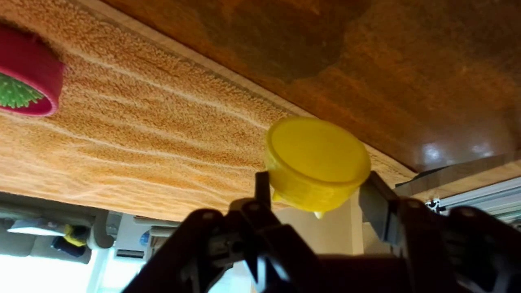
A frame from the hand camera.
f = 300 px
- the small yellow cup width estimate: 51 millimetres.
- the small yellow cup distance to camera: 155 millimetres.
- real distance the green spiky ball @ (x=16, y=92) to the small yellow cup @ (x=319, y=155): 191 millimetres.
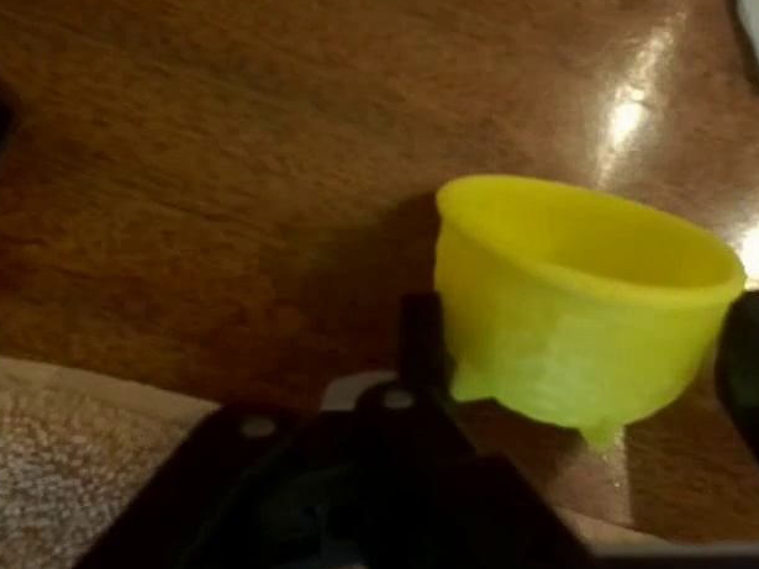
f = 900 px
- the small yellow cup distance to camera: 141 millimetres.
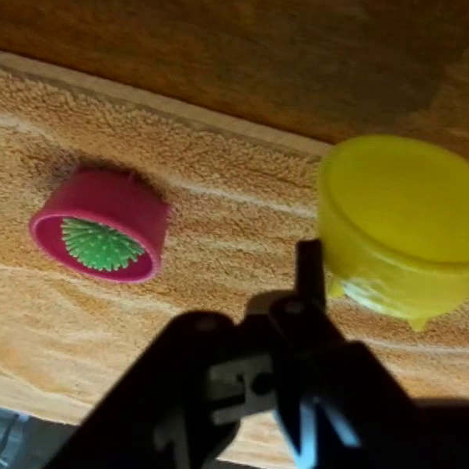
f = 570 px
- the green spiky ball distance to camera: 266 millimetres.
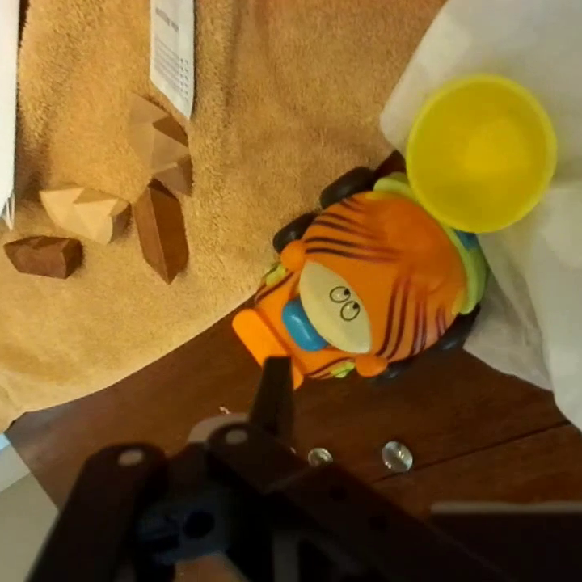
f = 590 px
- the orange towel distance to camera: 305 millimetres.
